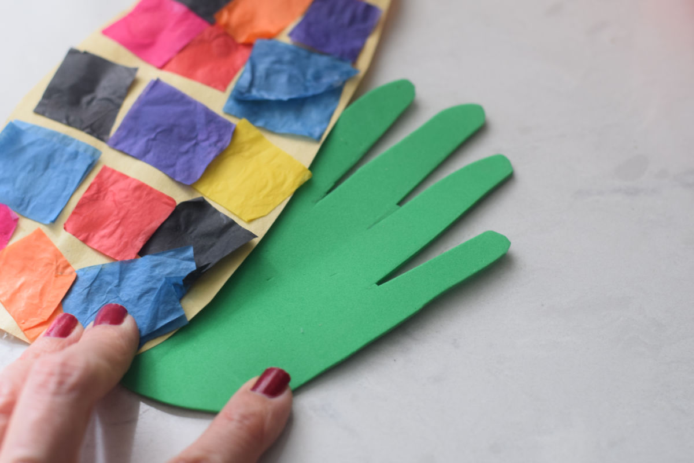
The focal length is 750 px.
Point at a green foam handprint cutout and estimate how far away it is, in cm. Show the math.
Location: (335, 258)
Edge pixels: (169, 403), (482, 122)
Apparent size = √((482 − 169)² + (403 − 122)²) = 421 px
Real size ≈ 14.0 cm
Depth = focal length × real size / apparent size = 750 × 14.0 / 421 = 24.9 cm
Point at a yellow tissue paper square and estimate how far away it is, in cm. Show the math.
Location: (252, 174)
Edge pixels: (192, 185), (305, 167)
Apparent size = √((305 − 192)² + (185 − 167)²) = 114 px
Real size ≈ 4.0 cm
Depth = focal length × real size / apparent size = 750 × 4.0 / 114 = 26.3 cm
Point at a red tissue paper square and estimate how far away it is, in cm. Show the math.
Location: (118, 214)
Edge pixels: (65, 228), (174, 200)
Apparent size = √((174 − 65)² + (228 − 200)²) = 113 px
Real size ≈ 3.8 cm
Depth = focal length × real size / apparent size = 750 × 3.8 / 113 = 25.2 cm
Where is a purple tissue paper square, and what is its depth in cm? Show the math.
Location: (172, 132)
Edge pixels: (124, 119), (225, 147)
Apparent size = √((225 − 124)² + (147 − 119)²) = 105 px
Real size ≈ 3.7 cm
Depth = focal length × real size / apparent size = 750 × 3.7 / 105 = 26.4 cm
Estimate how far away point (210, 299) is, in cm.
24.1
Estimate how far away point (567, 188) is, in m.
0.27
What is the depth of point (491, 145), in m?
0.28
